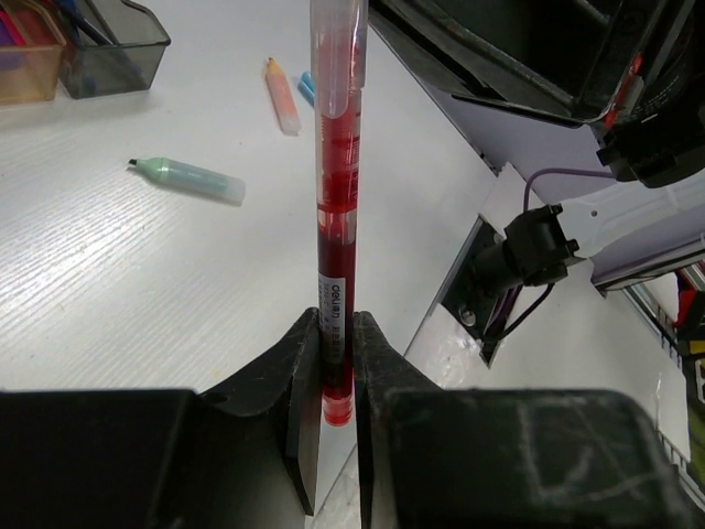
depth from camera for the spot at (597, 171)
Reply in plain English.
I'd estimate 732mm.
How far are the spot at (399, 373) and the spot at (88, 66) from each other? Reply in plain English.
Close to 386mm.
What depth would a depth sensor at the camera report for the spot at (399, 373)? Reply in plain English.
About 88mm.
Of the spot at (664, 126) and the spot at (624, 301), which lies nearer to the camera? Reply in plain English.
the spot at (664, 126)
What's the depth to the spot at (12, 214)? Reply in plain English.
The spot at (12, 214) sits about 308mm away.
